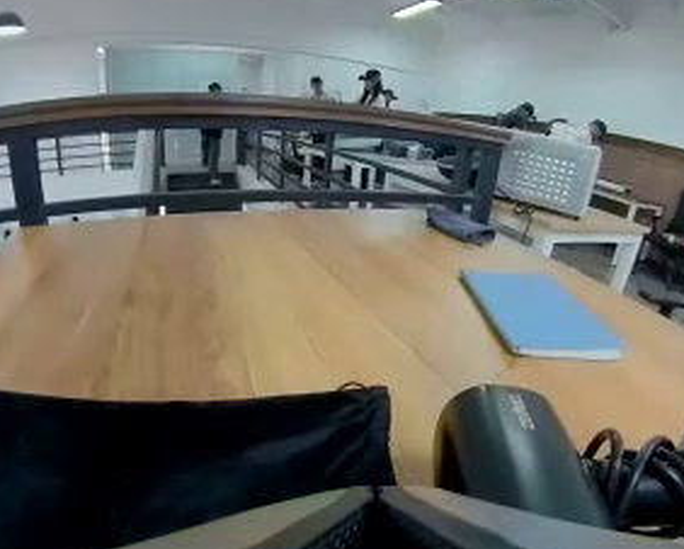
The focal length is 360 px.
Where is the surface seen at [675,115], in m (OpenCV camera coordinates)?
(3.418, -1.750, 2.856)

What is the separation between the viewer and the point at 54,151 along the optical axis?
4.529 metres

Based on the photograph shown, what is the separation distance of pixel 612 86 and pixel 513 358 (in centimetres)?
479.2

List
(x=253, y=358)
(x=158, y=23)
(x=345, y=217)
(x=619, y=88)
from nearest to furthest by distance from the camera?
(x=253, y=358)
(x=345, y=217)
(x=619, y=88)
(x=158, y=23)

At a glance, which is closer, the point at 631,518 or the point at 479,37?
the point at 631,518

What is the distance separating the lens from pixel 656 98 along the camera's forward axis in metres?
3.002

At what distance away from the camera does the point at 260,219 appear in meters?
0.709

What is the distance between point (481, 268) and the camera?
578 mm

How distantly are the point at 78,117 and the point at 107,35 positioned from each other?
17.641 feet

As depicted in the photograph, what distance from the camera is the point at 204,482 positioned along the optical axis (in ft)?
0.589

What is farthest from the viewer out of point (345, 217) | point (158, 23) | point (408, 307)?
point (158, 23)

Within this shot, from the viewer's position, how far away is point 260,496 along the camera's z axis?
17.3cm

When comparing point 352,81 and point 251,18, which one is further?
point 352,81

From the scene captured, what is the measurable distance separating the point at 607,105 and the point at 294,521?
5014mm

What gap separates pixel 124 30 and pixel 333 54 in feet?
9.953

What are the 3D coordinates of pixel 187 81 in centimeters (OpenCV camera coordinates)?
(-230.7, -290.5, 505.3)

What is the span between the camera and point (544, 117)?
13.894ft

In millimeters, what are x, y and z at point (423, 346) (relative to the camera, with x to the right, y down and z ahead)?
(81, 71, 354)

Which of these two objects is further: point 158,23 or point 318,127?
point 158,23

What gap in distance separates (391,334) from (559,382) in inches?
6.85

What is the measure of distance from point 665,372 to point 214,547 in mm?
482

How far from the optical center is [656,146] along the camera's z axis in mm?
3131

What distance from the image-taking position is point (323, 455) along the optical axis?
20.5 cm
